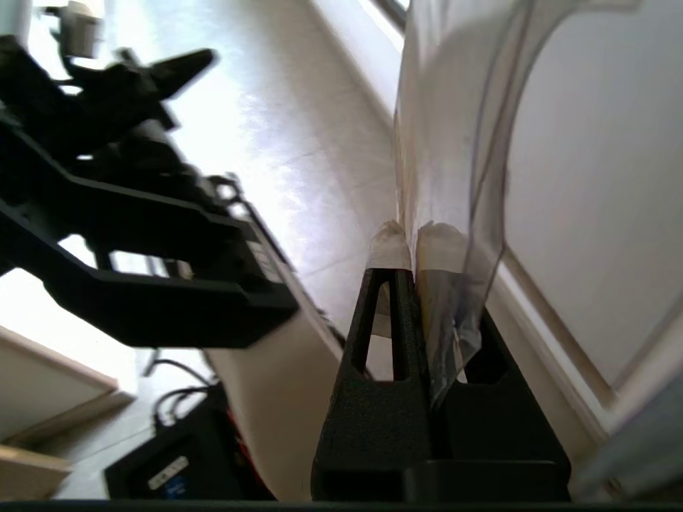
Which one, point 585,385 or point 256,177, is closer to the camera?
point 585,385

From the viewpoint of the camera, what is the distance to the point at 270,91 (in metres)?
2.388

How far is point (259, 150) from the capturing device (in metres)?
2.163

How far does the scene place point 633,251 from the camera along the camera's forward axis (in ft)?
2.376

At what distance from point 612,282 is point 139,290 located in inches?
33.94

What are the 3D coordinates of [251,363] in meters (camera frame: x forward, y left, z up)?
(0.286, 0.054, -0.066)

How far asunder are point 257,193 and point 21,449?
1176 mm

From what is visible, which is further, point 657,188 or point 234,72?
point 234,72

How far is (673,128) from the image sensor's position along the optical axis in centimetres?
53.7

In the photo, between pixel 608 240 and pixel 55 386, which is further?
pixel 55 386

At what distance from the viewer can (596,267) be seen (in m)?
0.867

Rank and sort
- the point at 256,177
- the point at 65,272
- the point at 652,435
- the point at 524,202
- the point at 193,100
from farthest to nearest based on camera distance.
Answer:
the point at 193,100 > the point at 256,177 > the point at 524,202 > the point at 652,435 > the point at 65,272

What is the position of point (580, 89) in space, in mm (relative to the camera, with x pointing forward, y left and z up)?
(679, -364, 254)

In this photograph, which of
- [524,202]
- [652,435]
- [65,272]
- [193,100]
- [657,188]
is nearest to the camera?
[65,272]

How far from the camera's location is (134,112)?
0.492 metres

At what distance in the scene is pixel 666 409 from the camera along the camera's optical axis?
412mm

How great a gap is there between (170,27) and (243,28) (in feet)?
1.895

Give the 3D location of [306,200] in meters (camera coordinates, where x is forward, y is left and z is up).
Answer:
(1.902, 0.133, 0.223)

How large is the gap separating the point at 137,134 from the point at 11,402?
1091 millimetres

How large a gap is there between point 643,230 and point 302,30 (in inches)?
93.33

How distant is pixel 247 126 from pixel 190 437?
2015mm

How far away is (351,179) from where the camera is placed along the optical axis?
1.892 metres

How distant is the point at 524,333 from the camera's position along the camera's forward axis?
134.6cm
